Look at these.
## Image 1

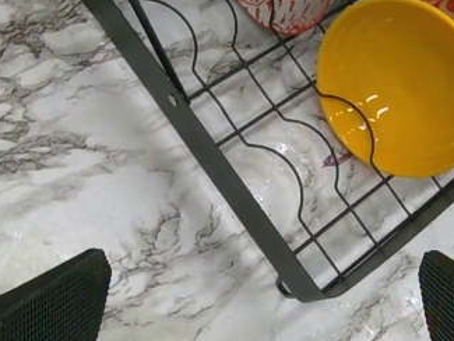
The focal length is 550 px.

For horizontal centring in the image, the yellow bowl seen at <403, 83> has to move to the left.
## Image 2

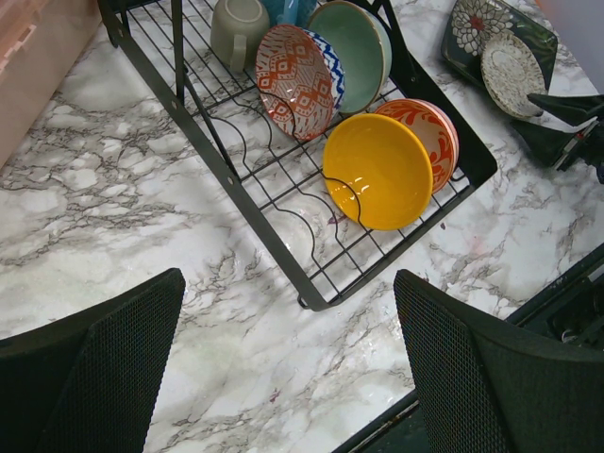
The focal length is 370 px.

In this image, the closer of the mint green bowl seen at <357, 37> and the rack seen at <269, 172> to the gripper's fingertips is the rack.
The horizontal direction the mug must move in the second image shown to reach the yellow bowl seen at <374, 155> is right.
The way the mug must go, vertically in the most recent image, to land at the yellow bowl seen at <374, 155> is down.
